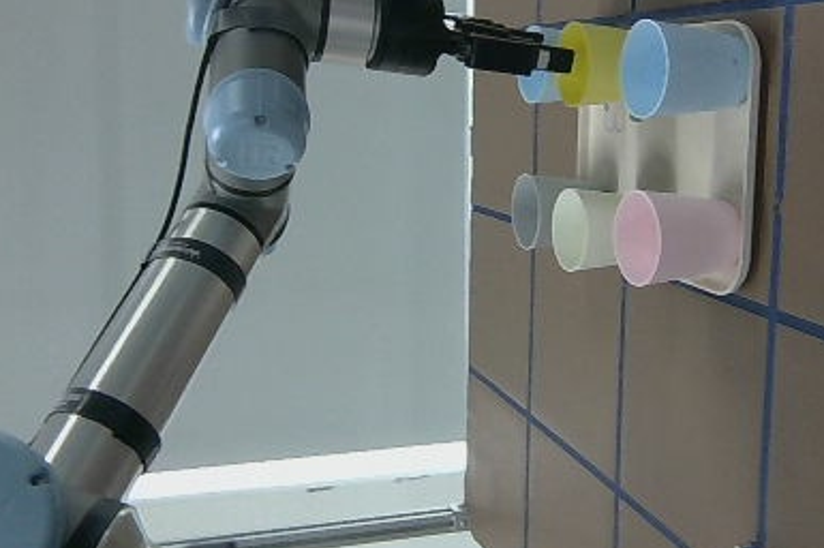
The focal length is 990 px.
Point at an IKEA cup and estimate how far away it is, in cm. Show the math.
Pixel: (670, 236)
Edge pixels: (615, 238), (741, 238)
Size in the image = 741 - 615 = 126 px
Real size ≈ 10.0 cm
Distance from the camera = focal length × real size / size in the image = 990 × 10.0 / 126 = 78.6 cm
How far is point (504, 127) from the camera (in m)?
1.31
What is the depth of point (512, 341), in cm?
130.4
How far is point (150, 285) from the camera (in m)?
0.73
